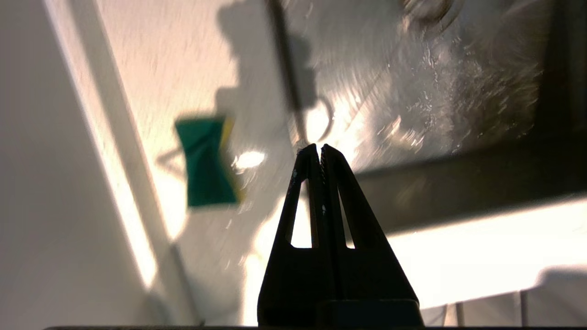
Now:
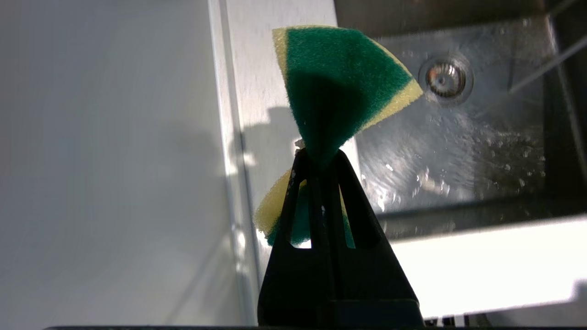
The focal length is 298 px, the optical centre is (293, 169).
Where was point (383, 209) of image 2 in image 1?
hidden
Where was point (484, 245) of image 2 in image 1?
[446, 240]
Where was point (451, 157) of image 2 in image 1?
[426, 104]
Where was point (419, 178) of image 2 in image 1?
[387, 129]
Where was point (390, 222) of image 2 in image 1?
hidden
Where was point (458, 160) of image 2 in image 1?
[435, 107]
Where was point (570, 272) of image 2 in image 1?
[539, 260]
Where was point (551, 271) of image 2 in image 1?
[518, 261]
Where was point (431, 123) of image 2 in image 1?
[404, 60]
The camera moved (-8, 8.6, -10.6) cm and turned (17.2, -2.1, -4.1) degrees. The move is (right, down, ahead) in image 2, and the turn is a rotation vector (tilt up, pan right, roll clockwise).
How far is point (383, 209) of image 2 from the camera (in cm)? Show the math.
In image 1: hidden, so can't triangulate
Depth ≈ 62.3 cm
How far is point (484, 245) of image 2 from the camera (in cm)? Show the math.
In image 1: (446, 240)
Lens distortion: small
With the camera's turn undone = (446, 240) rotated by (-17.2, 2.1, 4.1) degrees = (473, 362)
Parallax in y = 362 - 245 = 117 px
Pixels from centre = 362 - 169 = 193 px
Depth = (focal length * move down - pixels from centre * move ahead) / parallax = (298 * 8.6 - 193 * (-10.6)) / 117 = (2562.8 - (-2045.8)) / 117 = 4608.6 / 117 = 39.4 cm
